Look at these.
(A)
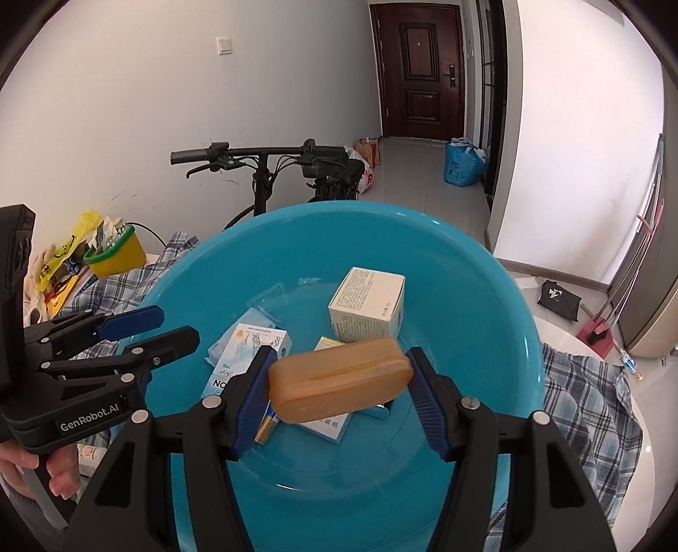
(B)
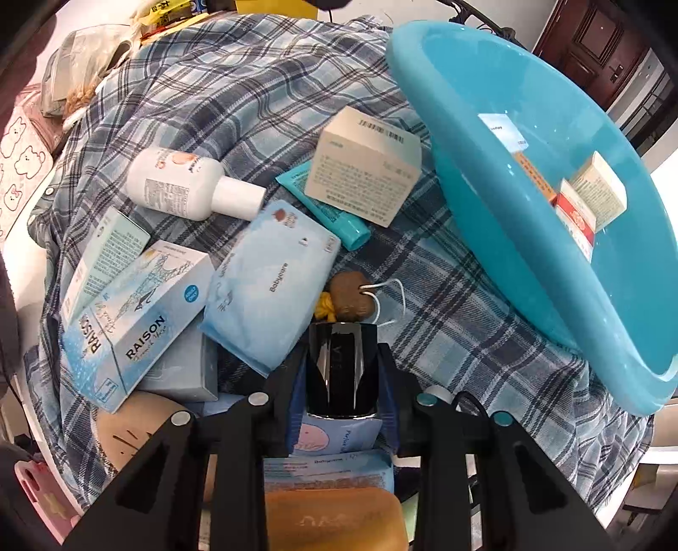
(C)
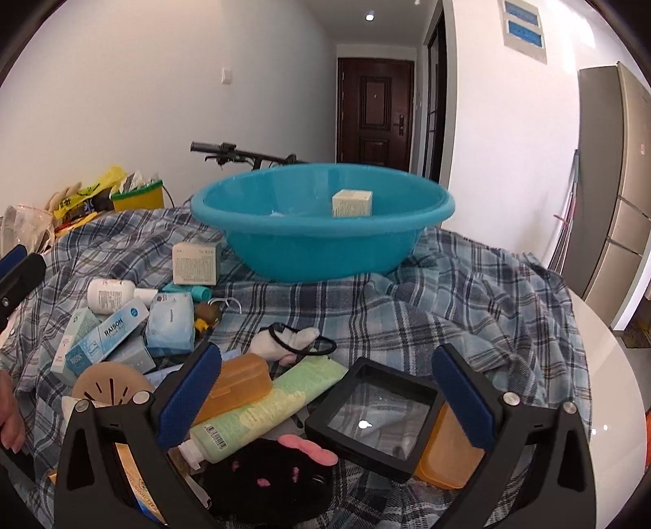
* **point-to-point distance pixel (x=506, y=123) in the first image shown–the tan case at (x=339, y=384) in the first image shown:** 154 centimeters
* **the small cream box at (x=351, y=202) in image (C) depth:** 38 centimeters
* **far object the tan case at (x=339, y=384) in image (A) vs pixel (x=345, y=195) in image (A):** pixel (x=345, y=195) in image (A)
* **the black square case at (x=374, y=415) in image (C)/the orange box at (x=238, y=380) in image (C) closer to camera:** the orange box
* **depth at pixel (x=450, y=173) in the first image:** 211 centimeters
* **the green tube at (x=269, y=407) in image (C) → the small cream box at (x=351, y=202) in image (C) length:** 32 centimeters
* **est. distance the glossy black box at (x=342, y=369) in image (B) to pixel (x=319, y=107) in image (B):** 21 centimeters
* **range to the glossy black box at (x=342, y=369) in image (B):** 10 centimeters
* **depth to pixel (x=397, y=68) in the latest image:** 282 centimeters
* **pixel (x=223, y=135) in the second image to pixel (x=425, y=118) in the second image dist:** 16 centimeters
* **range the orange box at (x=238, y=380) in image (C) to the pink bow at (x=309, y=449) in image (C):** 5 centimeters
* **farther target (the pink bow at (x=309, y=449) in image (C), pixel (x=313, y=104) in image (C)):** pixel (x=313, y=104) in image (C)
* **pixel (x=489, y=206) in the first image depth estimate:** 183 centimeters
